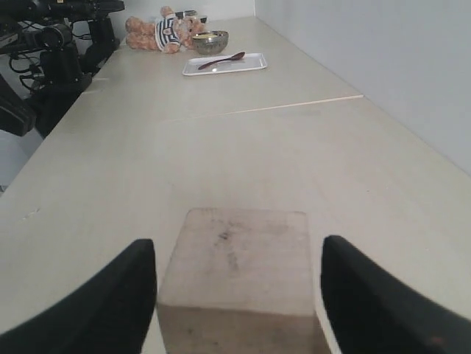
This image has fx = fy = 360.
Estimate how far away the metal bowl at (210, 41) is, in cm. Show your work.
Real span ≈ 13.6 cm
Opposite edges: (192, 42), (227, 42)
Span in pixels = 227 - 192 = 35 px
Distance from the camera = focal length · real span / span in pixels = 360 · 13.6 / 35 = 139.9 cm
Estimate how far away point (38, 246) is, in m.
0.477
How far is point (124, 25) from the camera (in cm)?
180.5
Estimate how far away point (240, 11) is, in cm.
204.4
